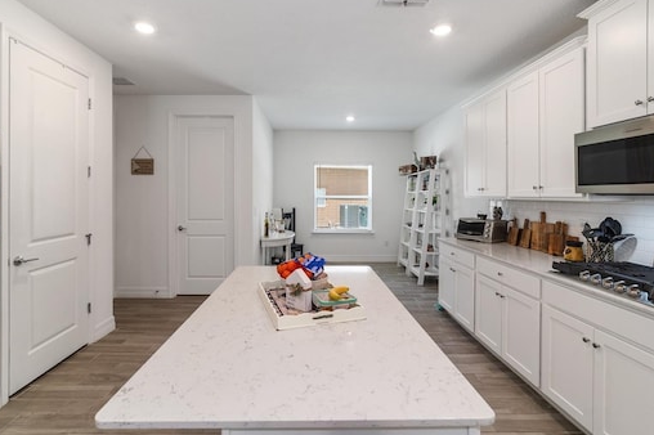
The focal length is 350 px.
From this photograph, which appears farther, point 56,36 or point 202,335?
point 56,36

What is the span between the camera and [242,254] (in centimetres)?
431

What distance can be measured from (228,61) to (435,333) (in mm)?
3235

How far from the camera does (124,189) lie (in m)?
4.24

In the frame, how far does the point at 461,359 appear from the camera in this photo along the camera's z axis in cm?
296

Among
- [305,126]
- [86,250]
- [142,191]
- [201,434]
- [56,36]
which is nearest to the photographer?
[201,434]

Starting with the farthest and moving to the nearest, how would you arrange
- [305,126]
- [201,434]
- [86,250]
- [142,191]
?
[305,126] > [142,191] > [86,250] > [201,434]

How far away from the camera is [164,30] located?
248cm

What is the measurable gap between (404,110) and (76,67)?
3.97 m

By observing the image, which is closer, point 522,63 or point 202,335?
point 202,335

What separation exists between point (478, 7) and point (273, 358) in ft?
7.91

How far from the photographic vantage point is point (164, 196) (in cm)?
425

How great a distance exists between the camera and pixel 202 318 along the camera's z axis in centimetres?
143

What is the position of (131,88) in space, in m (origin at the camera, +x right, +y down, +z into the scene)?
(-2.29, -1.52, 3.88)

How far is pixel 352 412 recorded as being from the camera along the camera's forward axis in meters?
0.84

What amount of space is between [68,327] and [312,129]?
4887 mm

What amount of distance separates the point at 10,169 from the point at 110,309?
171cm

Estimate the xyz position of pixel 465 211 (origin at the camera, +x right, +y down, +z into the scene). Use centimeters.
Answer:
(187, -10, 479)

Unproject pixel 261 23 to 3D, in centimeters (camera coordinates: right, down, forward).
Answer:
(-47, -140, 239)

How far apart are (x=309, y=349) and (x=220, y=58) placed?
9.12 ft

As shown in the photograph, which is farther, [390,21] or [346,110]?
[346,110]

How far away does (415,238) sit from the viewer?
5703 millimetres

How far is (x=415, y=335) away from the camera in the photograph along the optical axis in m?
1.29
